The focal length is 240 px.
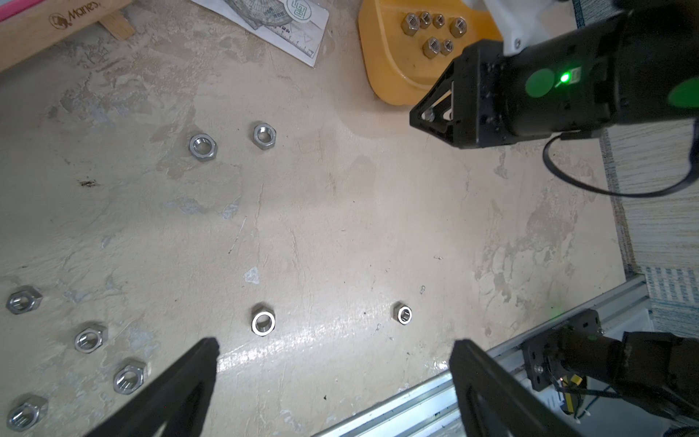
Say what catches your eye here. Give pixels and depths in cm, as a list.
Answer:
- wooden stand (57, 22): 18.0 cm

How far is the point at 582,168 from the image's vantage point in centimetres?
49.0

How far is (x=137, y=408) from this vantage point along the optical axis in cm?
6.1

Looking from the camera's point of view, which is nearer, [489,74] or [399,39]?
[489,74]

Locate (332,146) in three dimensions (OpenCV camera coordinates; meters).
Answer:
(-0.009, -0.076, 0.304)

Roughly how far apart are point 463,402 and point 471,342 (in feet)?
0.063

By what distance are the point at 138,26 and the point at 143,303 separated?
25.3cm

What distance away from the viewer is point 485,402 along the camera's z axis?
0.086 m

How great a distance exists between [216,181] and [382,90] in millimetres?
223

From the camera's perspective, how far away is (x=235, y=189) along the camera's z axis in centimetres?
26.2

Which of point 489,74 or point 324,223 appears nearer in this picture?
point 489,74

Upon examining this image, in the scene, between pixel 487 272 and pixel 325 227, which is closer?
pixel 325 227

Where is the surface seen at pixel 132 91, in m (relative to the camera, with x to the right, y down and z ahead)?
(-0.200, -0.109, 0.236)

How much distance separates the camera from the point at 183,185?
245mm

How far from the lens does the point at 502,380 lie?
76 mm

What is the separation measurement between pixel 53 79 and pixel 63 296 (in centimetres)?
17.9

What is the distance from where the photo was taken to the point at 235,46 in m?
0.273

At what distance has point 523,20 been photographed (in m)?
0.169
